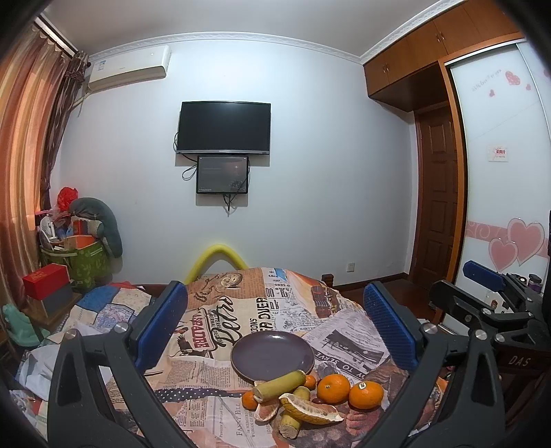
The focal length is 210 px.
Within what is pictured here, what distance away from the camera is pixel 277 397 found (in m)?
0.277

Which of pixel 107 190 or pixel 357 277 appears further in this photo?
pixel 357 277

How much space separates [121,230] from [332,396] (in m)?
1.831

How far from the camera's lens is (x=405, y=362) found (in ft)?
0.200

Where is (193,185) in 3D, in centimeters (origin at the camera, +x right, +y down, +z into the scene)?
(-65.0, -29.1, 155.5)

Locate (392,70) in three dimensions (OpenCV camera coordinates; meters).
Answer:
(1.068, -1.405, 1.357)

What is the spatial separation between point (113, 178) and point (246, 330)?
166.0 cm

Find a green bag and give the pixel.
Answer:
(86, 265)

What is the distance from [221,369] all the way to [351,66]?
2590 millimetres

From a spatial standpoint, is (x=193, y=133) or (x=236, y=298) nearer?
(x=236, y=298)

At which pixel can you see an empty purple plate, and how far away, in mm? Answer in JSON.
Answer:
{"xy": [272, 355], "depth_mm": 441}

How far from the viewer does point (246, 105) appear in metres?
1.495

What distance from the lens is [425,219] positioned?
1.912 m

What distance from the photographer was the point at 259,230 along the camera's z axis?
1.730 meters

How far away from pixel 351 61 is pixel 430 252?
2244 mm

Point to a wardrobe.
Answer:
[499, 172]

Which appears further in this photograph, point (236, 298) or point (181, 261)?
point (181, 261)

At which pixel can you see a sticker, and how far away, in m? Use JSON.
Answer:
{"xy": [363, 385], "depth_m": 0.271}

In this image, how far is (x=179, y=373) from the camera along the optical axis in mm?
332

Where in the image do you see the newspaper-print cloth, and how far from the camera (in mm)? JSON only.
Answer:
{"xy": [214, 331], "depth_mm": 532}

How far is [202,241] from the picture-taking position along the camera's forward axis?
5.336 ft

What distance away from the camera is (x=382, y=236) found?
2065 mm
